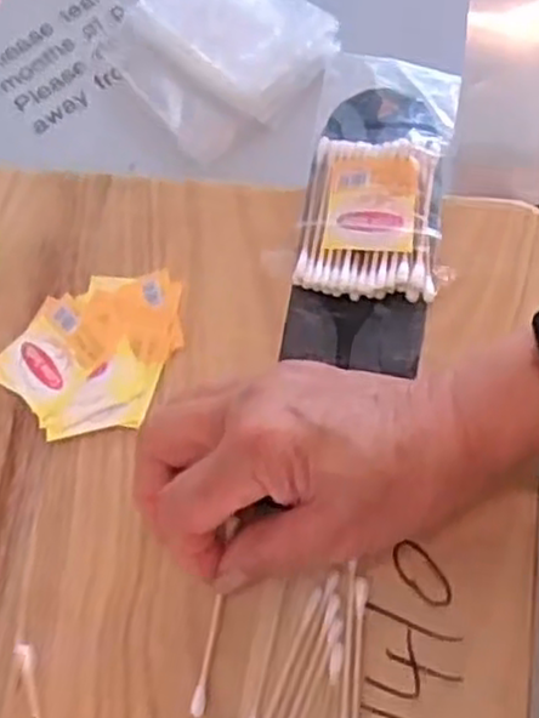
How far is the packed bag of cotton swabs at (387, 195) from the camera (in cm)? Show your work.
Endpoints: (385, 58), (354, 302)
True size ≈ 11.2 cm
Size in pixels = √((385 - 354)² + (302 - 58)²) = 246 px
Focal length ≈ 870 px
Depth = focal length · true size / size in pixels = 870 · 11.2 / 246 = 39.6 cm
